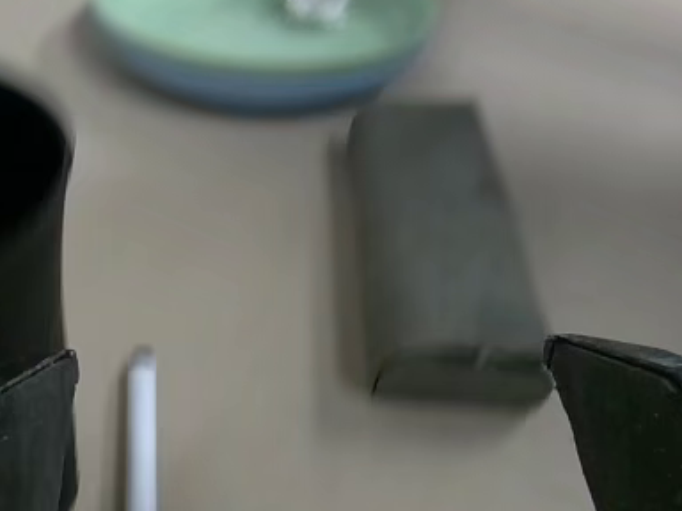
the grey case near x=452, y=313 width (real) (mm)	60
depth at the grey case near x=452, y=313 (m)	0.235
